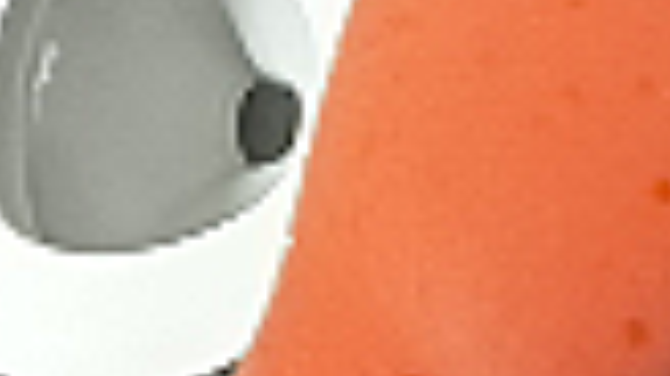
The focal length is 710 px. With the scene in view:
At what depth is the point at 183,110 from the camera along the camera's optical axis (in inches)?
26.47

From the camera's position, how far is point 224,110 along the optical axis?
2.270 feet

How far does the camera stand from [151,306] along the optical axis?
434 millimetres

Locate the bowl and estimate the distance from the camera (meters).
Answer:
(134, 94), 0.646 meters

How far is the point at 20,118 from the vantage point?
0.574m

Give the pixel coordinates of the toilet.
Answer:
[110, 265]

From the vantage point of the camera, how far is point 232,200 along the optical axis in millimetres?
658

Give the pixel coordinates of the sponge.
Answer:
(665, 167)

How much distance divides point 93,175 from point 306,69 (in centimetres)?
20.4

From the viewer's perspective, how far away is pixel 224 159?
69.2cm

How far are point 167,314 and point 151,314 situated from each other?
0.037ft

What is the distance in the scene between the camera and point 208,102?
26.94 inches

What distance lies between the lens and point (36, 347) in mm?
476

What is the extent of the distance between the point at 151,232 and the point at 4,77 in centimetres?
16.8

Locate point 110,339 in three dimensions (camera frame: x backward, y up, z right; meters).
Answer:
(-0.448, -0.088, -0.130)

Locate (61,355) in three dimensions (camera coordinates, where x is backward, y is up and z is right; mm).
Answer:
(-466, -101, -164)
